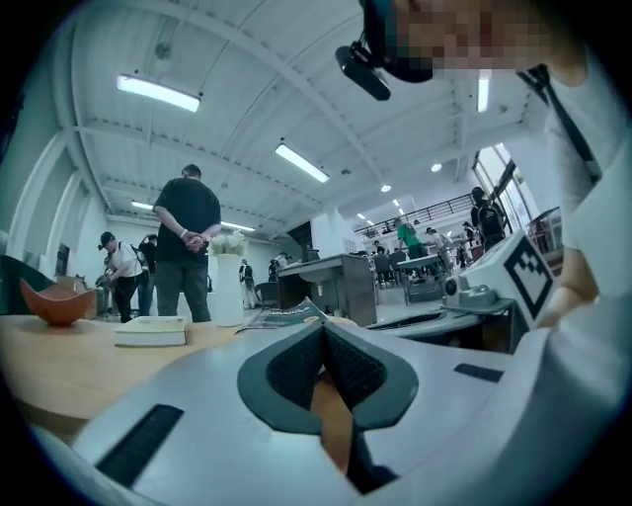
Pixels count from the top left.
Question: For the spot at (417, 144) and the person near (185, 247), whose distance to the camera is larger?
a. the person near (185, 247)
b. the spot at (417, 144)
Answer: b.

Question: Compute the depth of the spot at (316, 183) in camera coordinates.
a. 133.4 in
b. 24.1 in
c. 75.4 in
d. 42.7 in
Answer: a.

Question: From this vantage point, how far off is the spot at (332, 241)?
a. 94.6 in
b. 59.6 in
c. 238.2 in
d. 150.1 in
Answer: d.

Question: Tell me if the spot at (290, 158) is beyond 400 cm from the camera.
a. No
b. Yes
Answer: a.

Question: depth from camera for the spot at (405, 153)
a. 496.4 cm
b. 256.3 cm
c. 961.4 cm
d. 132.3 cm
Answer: b.

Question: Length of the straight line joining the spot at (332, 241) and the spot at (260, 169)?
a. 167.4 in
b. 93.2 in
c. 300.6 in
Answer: b.

